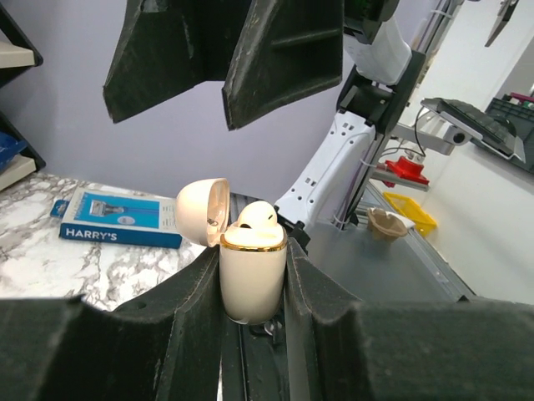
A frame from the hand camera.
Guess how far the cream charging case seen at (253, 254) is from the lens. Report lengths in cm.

Around 11.0 centimetres.

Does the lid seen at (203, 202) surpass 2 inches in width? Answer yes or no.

no

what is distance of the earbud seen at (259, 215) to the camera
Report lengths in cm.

Somewhere near 12.4 centimetres.

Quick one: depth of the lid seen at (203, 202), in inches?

Somewhere near 4.5 inches.

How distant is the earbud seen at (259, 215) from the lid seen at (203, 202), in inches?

About 0.9 inches.

